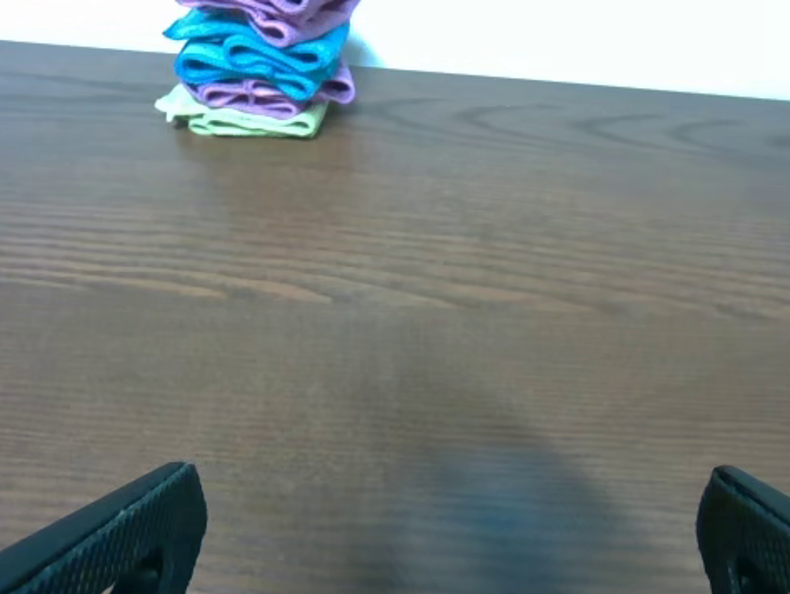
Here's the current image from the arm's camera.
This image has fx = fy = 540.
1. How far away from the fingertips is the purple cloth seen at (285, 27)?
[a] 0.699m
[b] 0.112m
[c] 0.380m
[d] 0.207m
c
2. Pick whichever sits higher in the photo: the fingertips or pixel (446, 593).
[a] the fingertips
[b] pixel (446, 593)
a
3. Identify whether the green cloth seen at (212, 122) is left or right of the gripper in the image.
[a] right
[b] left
b
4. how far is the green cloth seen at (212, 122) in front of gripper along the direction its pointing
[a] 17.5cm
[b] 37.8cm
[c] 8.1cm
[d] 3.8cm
b
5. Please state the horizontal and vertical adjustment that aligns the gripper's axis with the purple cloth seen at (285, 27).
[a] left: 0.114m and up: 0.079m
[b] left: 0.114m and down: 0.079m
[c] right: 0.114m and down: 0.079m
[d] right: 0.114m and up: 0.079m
a
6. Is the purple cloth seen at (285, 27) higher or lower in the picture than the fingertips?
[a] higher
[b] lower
a
